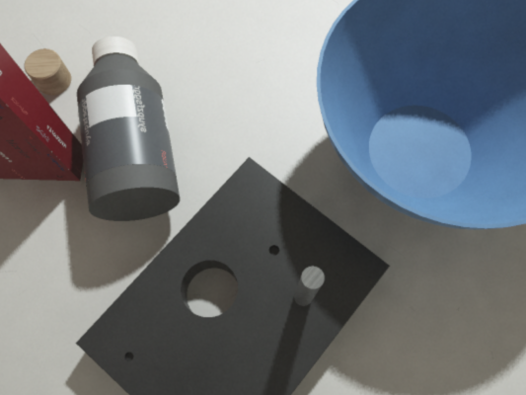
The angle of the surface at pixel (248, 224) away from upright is 90°.
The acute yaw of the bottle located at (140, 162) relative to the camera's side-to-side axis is 78°.
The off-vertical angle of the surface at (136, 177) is 73°.
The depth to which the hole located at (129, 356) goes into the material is 3 mm.
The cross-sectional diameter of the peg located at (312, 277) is 11 mm.
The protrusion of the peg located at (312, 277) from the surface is 61 mm.
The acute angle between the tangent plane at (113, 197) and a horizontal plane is 90°.
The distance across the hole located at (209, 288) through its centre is 34 mm.
